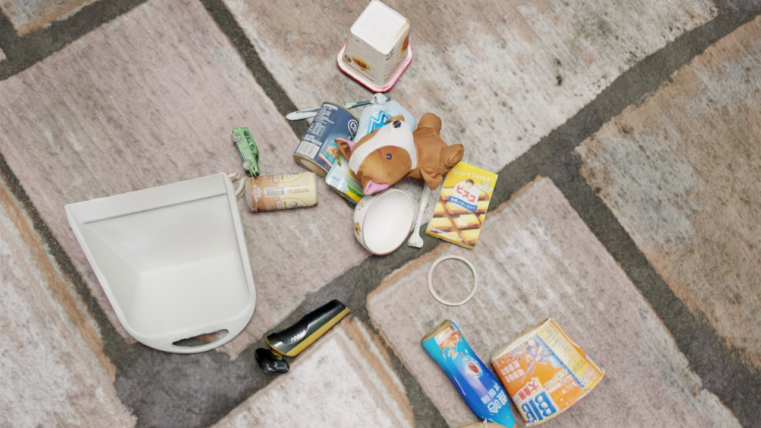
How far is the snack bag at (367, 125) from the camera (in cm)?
93.5
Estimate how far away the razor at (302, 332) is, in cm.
87.9
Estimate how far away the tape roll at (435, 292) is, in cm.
93.2
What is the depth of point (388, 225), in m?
0.876
